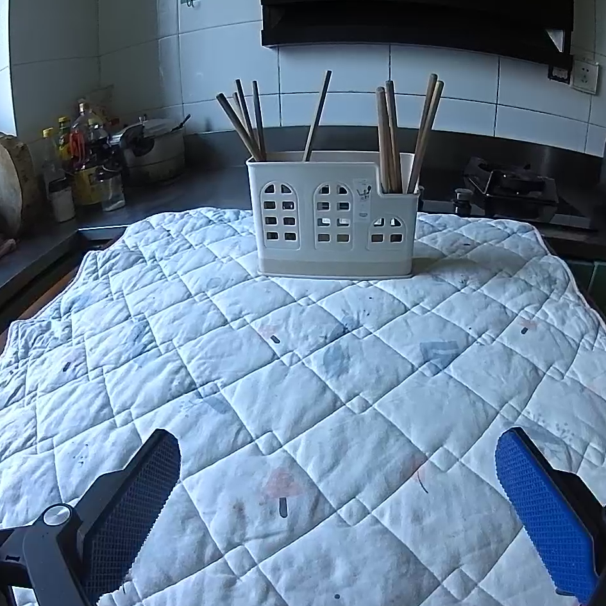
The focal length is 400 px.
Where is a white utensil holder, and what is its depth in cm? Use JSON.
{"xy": [327, 220], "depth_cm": 43.8}
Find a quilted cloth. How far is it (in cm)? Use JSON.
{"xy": [337, 555], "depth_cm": 20.0}
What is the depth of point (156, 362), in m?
0.34
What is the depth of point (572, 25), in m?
0.73
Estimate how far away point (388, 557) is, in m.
0.20
